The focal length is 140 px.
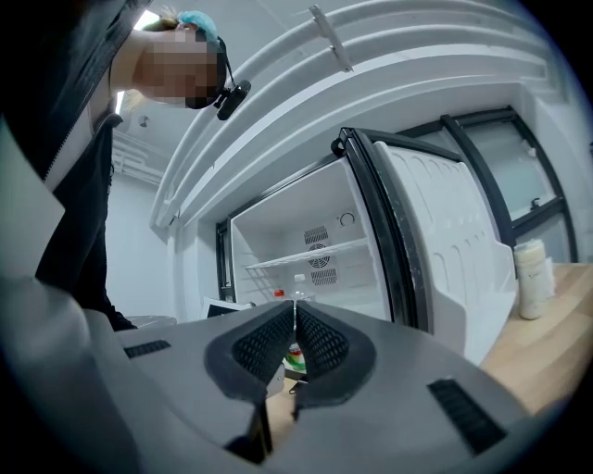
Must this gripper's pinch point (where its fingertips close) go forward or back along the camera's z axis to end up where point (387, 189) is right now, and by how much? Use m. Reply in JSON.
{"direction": "forward", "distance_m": 0.052}

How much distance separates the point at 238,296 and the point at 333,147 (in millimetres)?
438

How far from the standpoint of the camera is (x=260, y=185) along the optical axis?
117.3 centimetres

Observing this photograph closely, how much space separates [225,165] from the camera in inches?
44.02

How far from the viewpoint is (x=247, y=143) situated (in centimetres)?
97.3

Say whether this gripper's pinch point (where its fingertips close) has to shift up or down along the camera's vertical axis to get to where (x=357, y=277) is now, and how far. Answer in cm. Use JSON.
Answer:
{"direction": "down", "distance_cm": 7.5}

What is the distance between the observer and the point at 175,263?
1.607m

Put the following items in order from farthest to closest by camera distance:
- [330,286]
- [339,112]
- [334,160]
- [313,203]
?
[339,112], [330,286], [313,203], [334,160]

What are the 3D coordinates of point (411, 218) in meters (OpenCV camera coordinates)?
(0.147, -0.020, 0.150)

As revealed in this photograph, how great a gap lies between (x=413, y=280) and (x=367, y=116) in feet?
3.133

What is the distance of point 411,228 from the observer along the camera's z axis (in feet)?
0.480

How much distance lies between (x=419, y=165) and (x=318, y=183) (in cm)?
21.3

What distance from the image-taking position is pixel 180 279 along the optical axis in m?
1.605

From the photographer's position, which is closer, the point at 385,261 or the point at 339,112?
the point at 385,261

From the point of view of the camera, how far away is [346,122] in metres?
0.681

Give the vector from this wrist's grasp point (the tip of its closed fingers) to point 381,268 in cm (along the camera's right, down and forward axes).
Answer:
(13.2, -0.2, 8.1)

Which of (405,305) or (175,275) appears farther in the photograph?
(175,275)

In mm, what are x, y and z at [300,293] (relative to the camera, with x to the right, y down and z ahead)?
(8, 161, 367)

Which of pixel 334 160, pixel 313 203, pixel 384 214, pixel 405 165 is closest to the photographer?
pixel 384 214

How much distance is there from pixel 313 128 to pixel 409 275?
1.003 meters

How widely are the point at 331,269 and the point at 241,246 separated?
296mm

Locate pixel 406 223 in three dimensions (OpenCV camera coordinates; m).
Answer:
(0.133, -0.014, 0.146)

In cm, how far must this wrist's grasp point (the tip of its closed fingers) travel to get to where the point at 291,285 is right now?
42.9

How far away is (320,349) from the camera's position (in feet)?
0.238

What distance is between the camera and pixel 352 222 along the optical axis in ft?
1.371

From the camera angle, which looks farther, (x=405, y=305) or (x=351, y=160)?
(x=351, y=160)

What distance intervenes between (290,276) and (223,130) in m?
1.047
